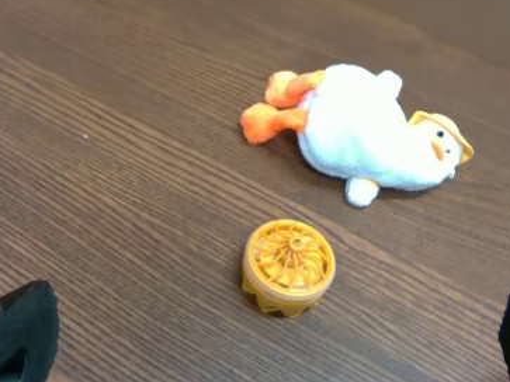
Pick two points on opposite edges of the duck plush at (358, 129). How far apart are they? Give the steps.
True size ≈ 15.2 cm
Endpoints: (271, 77), (443, 181)
Apparent size = √((443 − 271)² + (181 − 77)²) = 201 px
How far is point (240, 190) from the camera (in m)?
0.313
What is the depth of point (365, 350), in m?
0.250
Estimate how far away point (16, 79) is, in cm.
33.7
